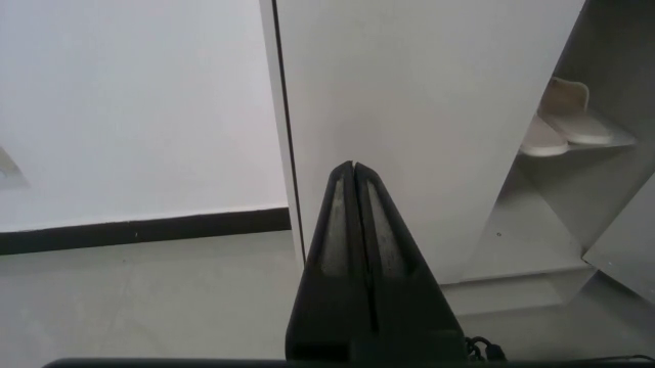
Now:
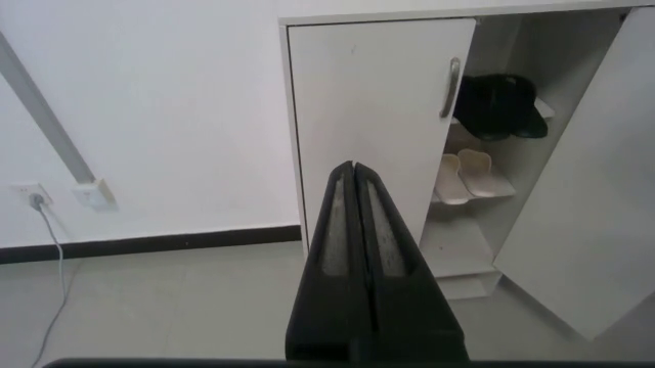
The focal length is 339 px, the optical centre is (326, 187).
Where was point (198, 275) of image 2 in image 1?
[147, 279]
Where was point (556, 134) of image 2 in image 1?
out of view
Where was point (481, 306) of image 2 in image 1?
[557, 320]
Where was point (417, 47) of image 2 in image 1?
out of view
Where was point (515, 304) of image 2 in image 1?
[607, 317]
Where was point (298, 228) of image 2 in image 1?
[286, 213]
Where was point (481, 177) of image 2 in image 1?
[577, 117]
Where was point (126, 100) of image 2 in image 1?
out of view
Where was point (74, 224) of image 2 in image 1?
out of view
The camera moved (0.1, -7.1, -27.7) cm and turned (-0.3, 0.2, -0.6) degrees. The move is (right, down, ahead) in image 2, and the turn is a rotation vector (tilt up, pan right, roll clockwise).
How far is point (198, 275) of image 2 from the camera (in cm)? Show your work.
Match in image 1: (147, 279)
Lens distortion: small
With the camera's turn undone = (147, 279) rotated by (0.3, -0.2, 0.6) degrees = (145, 275)
Shift in x = 145 - 198 = -53 px
Pixels from centre = 145 - 326 = -181 px
Depth = (focal length · move right - pixels from centre · move ahead) / shift = (339 · 0.1 - (-181) · (-27.7)) / (-53) = (33.9 - 5013.7) / (-53) = -4979.8 / (-53) = 94.0 cm
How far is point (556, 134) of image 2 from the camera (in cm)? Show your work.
Match in image 1: out of view, so can't triangulate
Depth by eye ≈ 58.6 cm
